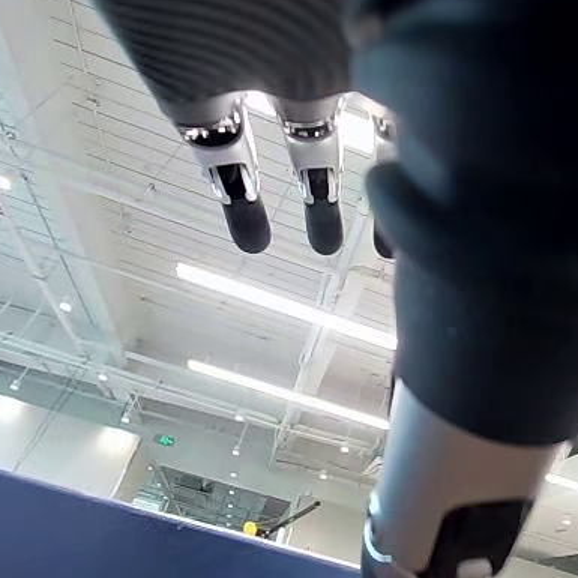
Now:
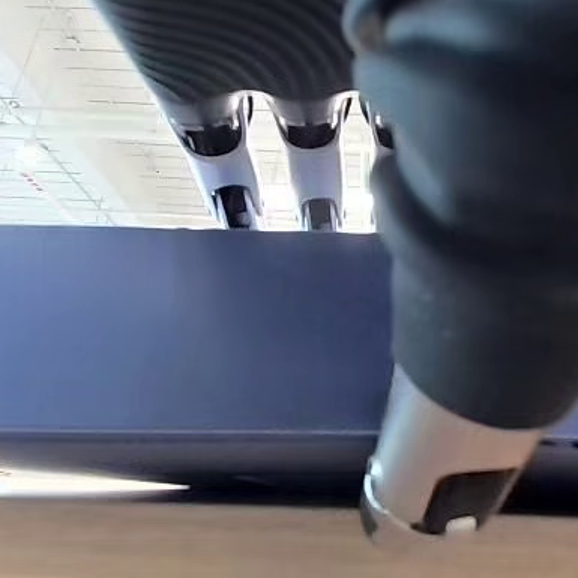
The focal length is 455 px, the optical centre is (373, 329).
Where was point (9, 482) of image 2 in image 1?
out of view
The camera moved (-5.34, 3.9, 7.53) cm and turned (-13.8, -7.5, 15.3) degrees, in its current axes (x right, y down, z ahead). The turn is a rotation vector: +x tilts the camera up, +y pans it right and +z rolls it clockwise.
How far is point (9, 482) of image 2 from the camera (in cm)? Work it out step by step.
In image 1: out of view, so can't triangulate
Estimated depth ≈ 10.3 cm
